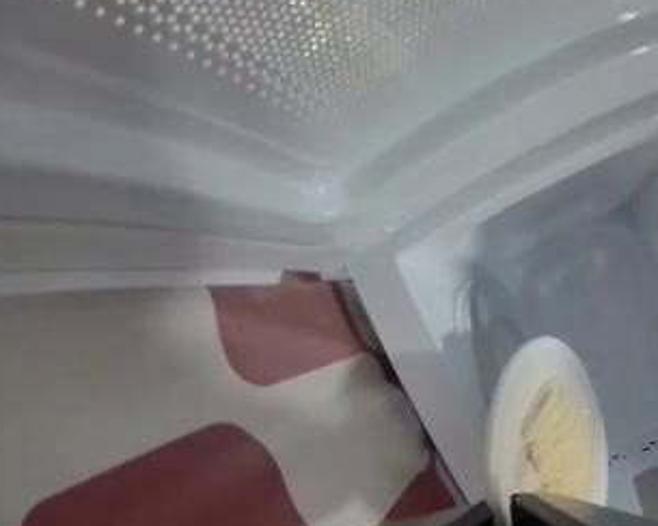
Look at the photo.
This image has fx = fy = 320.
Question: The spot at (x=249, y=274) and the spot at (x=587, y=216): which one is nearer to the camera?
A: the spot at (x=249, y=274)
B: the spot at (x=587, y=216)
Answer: A

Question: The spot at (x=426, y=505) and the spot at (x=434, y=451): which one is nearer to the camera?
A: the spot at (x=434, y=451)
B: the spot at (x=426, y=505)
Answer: B

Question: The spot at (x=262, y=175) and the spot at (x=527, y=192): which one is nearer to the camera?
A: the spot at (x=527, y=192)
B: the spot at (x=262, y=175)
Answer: B

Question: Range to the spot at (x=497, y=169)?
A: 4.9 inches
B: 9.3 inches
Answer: A

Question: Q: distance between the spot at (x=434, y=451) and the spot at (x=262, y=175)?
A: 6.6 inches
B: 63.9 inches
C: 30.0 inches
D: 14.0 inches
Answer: A

